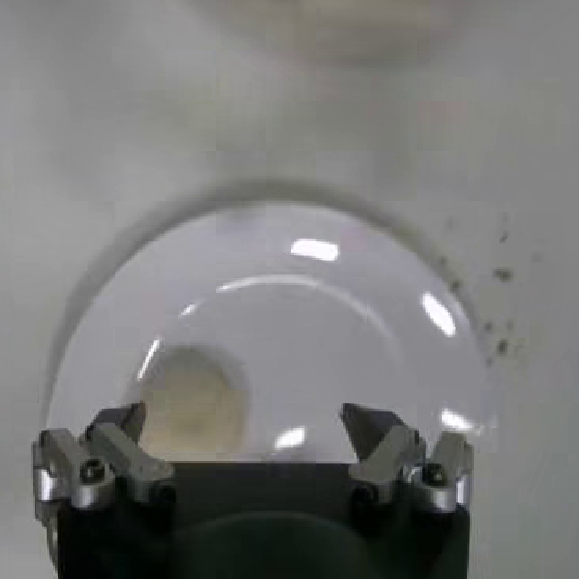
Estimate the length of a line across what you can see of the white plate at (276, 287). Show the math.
Real size ≈ 28.2 cm
Edges: (75, 328), (472, 333)
Size in pixels = √((472 − 75)² + (333 − 328)²) = 397 px
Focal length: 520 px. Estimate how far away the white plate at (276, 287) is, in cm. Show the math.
Depth = focal length × real size / size in pixels = 520 × 28.2 / 397 = 36.9 cm
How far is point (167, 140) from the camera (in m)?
0.37
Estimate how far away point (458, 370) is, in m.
0.38
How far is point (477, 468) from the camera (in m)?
0.38
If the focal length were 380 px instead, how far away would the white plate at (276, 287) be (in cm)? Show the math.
Depth = focal length × real size / size in pixels = 380 × 28.2 / 397 = 27.0 cm
